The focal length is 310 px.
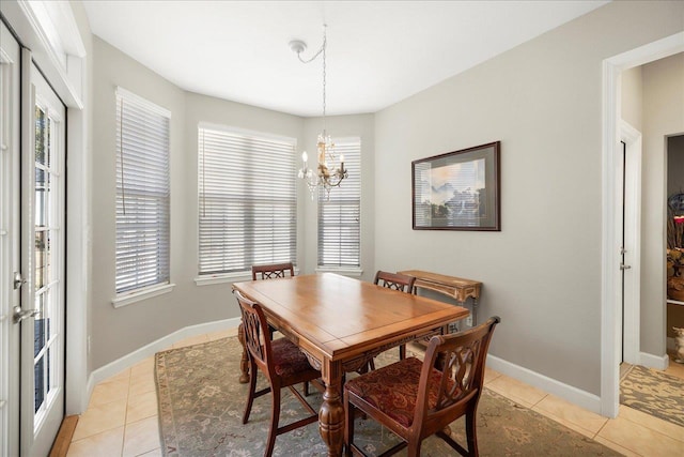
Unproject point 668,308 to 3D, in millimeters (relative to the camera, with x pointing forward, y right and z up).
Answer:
(3115, 3334, -819)

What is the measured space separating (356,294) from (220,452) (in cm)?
126

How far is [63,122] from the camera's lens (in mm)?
2004

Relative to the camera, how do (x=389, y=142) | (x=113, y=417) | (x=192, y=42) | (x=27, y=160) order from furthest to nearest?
1. (x=389, y=142)
2. (x=192, y=42)
3. (x=113, y=417)
4. (x=27, y=160)

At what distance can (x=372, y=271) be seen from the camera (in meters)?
4.20

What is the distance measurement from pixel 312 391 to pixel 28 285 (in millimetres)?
1881

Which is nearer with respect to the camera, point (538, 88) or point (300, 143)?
point (538, 88)

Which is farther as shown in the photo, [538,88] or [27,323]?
[538,88]

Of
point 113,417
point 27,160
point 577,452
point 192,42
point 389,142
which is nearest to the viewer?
point 27,160

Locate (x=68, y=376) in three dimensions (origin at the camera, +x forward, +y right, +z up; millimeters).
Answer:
(2074, -1857, -1003)

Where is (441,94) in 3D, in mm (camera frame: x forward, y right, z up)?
(3234, 1059, 1416)

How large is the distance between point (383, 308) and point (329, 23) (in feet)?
6.98

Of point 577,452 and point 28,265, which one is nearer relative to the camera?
point 28,265

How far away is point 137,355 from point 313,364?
7.57ft

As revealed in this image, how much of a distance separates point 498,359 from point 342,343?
2059 millimetres

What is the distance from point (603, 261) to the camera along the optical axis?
2.12 meters

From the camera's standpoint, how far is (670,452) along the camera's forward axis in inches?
69.9

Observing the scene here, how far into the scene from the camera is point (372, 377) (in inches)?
65.8

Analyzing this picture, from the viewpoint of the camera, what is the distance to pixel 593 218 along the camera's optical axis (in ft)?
7.13

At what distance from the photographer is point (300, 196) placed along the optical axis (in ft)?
14.2

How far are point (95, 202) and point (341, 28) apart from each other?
2425 mm

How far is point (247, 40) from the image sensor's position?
2.53 m

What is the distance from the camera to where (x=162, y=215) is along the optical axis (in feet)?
10.7
